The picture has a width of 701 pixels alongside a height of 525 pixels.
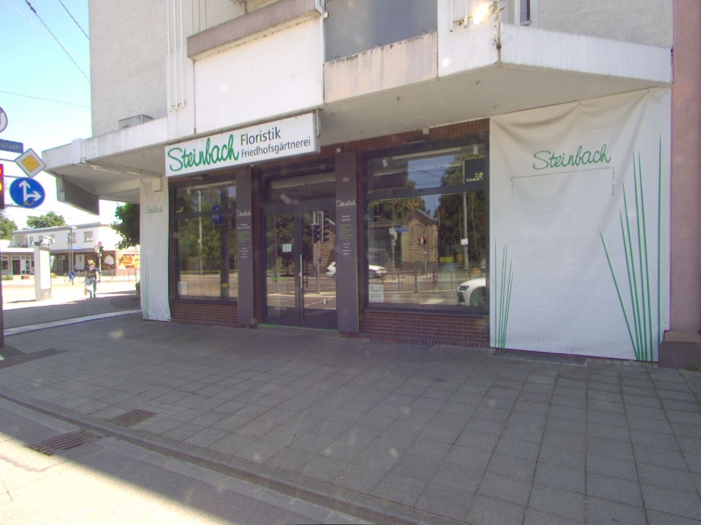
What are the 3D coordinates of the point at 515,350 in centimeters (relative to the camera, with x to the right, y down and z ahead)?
(233, 121, 619)

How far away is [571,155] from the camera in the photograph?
5873mm

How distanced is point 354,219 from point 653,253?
4.13 m

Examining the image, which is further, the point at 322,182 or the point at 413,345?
the point at 322,182

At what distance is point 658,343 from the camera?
5.47m

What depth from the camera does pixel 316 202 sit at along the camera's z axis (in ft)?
25.9

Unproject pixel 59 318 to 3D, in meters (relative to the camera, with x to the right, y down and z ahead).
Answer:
(-7.94, 1.47, 11.35)

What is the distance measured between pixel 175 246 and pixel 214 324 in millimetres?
2115

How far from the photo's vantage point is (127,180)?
10.2m

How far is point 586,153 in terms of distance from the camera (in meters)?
5.80

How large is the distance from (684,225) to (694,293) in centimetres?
79

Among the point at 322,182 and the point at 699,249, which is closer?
the point at 699,249

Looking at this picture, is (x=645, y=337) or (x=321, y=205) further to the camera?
(x=321, y=205)

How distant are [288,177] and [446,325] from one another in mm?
4140

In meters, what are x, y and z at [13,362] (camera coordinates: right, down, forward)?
(-5.49, 1.56, 6.74)

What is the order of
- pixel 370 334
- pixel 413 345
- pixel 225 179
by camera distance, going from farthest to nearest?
pixel 225 179 → pixel 370 334 → pixel 413 345

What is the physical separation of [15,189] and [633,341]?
1045 centimetres

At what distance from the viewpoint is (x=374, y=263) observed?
25.6 ft

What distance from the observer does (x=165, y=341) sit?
7.64 metres

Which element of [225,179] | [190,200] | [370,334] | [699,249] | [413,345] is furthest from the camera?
[190,200]

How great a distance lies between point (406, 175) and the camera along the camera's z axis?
8.48 m

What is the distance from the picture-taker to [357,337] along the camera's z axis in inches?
291

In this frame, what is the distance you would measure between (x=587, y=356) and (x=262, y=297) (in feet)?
18.3
